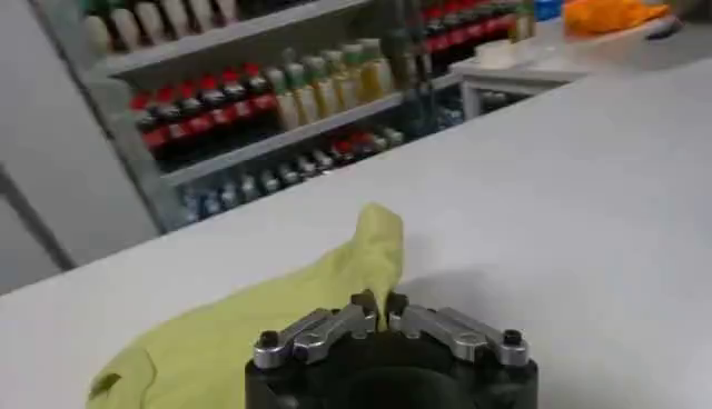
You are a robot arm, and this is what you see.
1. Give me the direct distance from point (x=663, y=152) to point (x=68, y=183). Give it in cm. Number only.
200.3
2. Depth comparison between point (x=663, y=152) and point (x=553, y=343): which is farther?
point (x=663, y=152)
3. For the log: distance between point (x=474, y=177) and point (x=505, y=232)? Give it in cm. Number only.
13.5
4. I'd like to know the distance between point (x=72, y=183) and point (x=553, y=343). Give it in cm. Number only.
195.3
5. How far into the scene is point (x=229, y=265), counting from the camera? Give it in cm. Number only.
43.1
